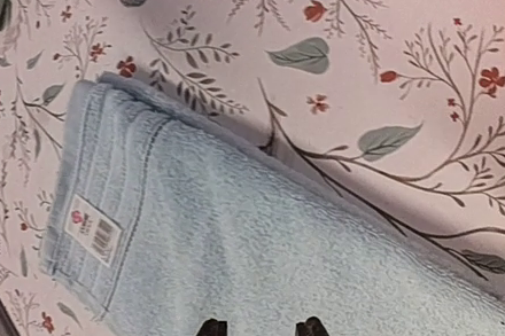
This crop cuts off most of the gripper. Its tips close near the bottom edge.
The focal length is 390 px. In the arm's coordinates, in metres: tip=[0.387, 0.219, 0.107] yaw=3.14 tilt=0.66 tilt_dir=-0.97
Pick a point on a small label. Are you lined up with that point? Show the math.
Small label: pixel (96, 233)
Where the gripper would land if lowered straight down: (332, 264)
Error right in the picture ≈ -0.151 m
Error up in the picture ≈ 0.004 m
Picture right, in the arm's axes = (cos(yaw), sin(yaw)) = (cos(3.14), sin(3.14)) = (-1.000, 0.002)
Picture up, in the arm's axes = (-sin(yaw), cos(yaw)) = (-0.002, -1.000)
Move = error right × picture right + error up × picture up = -0.151 × (-1.000, 0.002) + 0.004 × (-0.002, -1.000) = (0.151, -0.004) m
New position = tip + move = (0.387, 0.219) + (0.151, -0.004) = (0.538, 0.215) m
Distance to move = √(0.151² + (-0.004)²) = 0.151 m
Lined up (within 0.02 m)? 0.151 ≥ 0.02, so no
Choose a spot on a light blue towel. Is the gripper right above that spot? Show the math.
Light blue towel: pixel (228, 236)
Where the gripper would land if lowered straight down: (332, 264)
Error right in the picture ≈ -0.053 m
Error up in the picture ≈ 0.010 m
Picture right, in the arm's axes = (cos(yaw), sin(yaw)) = (cos(3.14), sin(3.14)) = (-1.000, 0.002)
Picture up, in the arm's axes = (-sin(yaw), cos(yaw)) = (-0.002, -1.000)
Move = error right × picture right + error up × picture up = -0.053 × (-1.000, 0.002) + 0.010 × (-0.002, -1.000) = (0.053, -0.010) m
New position = tip + move = (0.387, 0.219) + (0.053, -0.010) = (0.440, 0.209) m
Distance to move = √(0.053² + (-0.010)²) = 0.054 m
Lined up (within 0.02 m)? 0.054 ≥ 0.02, so no
